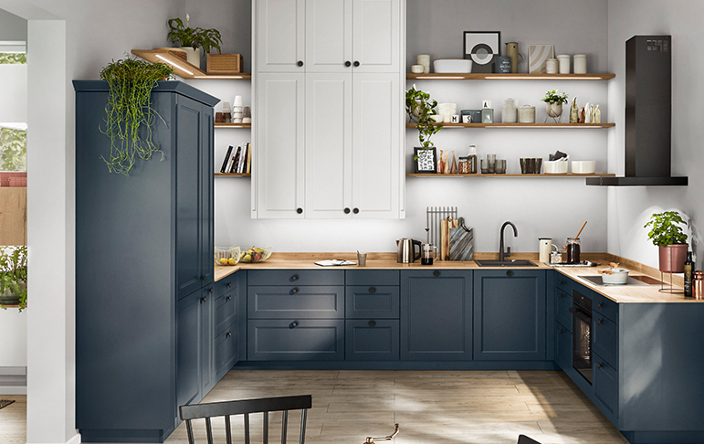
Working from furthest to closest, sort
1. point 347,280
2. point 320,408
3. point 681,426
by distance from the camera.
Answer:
point 347,280 → point 320,408 → point 681,426

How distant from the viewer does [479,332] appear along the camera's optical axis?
5.30m

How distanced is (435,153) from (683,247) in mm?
2325

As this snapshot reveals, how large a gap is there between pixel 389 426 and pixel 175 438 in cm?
129

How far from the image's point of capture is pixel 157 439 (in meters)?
3.76

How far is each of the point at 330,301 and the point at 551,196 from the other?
2.22m

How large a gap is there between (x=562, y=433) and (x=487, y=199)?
2472 millimetres

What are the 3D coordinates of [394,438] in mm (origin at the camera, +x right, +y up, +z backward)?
(253, -1272, -3776)

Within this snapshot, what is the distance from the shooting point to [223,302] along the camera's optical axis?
192 inches

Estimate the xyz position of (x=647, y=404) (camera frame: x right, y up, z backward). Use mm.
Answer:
(1701, -1047, -3660)

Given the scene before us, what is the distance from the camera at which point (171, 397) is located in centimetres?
379

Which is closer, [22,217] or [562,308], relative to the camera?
[22,217]

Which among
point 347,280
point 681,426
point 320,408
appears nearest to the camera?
point 681,426

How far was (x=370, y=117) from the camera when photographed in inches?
215

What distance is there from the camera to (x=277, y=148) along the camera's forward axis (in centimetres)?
550

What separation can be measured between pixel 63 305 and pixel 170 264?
1.98 ft

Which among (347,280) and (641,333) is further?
(347,280)

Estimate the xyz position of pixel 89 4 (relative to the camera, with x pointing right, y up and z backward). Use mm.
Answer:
(-1540, 1275, -3872)

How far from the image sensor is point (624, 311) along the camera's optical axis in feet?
12.0

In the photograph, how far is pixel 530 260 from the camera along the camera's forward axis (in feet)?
18.4

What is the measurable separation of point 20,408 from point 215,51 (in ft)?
10.9

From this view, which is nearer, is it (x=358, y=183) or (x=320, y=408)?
(x=320, y=408)

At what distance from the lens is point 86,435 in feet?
12.4
